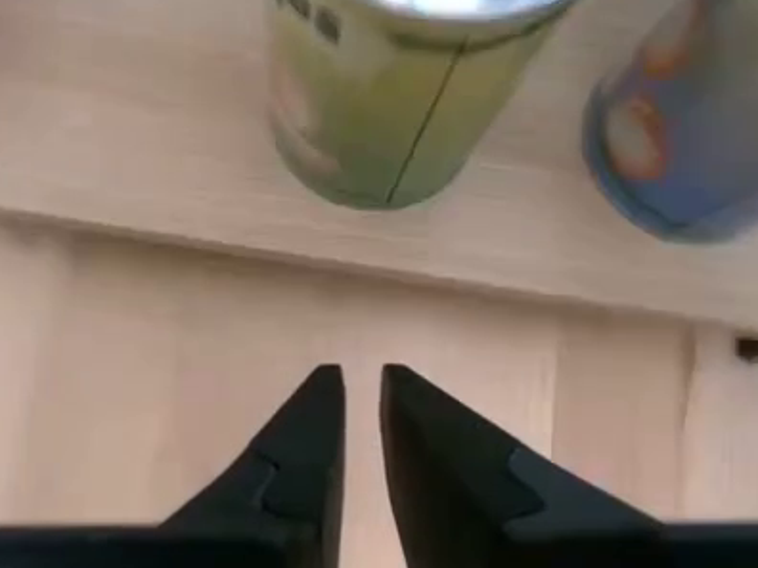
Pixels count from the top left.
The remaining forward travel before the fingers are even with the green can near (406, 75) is 2.6 cm.
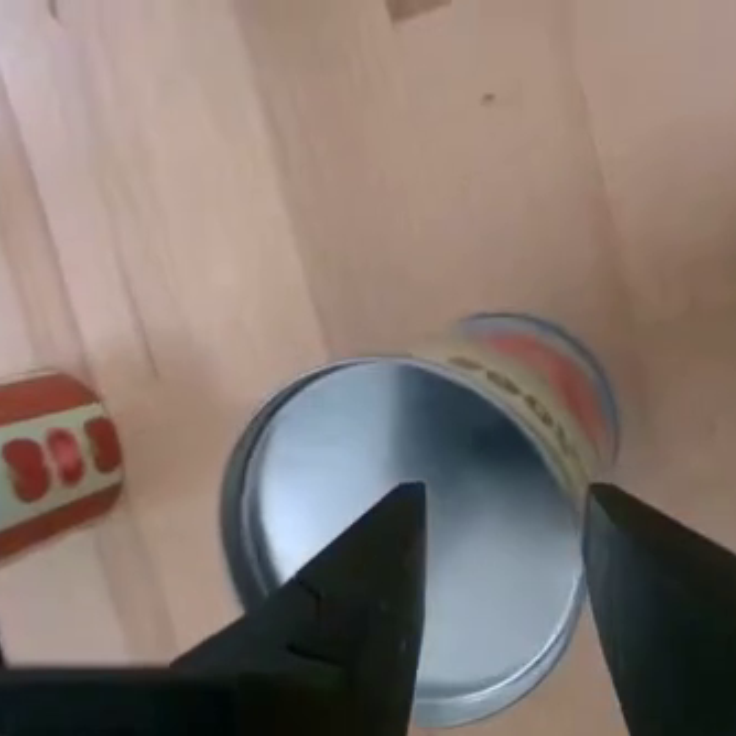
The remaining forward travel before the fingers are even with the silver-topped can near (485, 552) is 0.6 cm.
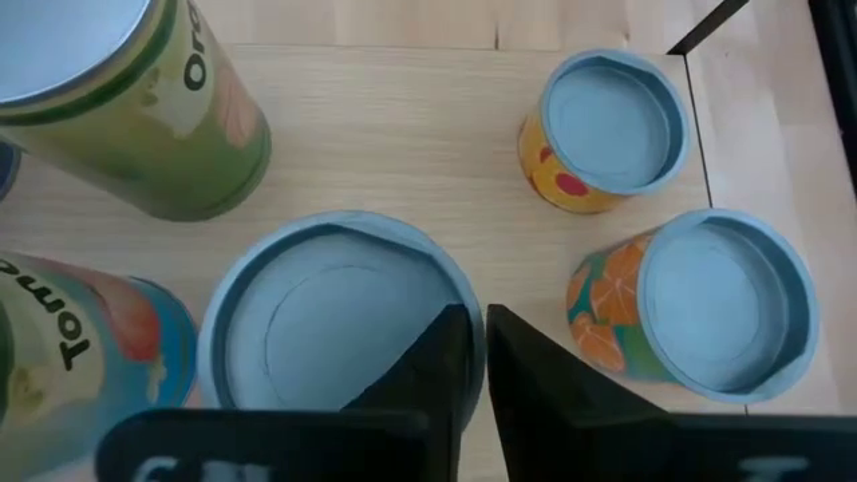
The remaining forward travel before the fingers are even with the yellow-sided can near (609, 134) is 9.4 cm.
